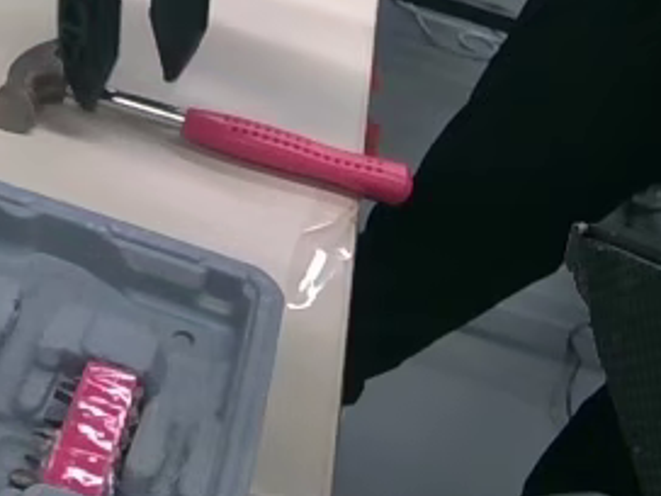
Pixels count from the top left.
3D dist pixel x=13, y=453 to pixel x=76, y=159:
0.16 meters.
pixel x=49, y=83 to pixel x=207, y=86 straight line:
0.09 meters.
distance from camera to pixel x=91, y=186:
0.36 meters.
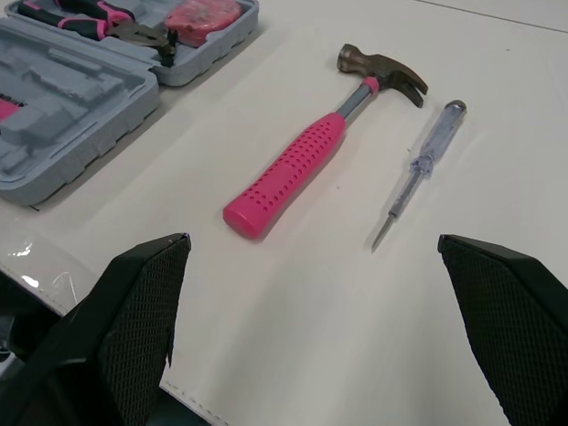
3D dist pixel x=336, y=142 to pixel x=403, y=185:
0.05 meters.
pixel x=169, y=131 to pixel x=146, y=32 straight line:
0.10 meters.
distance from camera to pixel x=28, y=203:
0.19 meters.
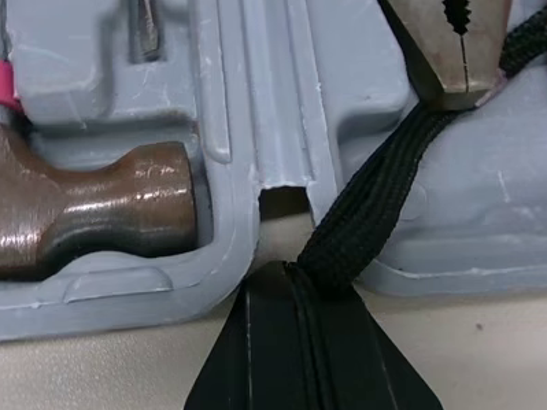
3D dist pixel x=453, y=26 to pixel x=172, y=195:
0.06 meters.
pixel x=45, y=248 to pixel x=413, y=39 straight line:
0.07 meters.
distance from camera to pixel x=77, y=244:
0.09 meters.
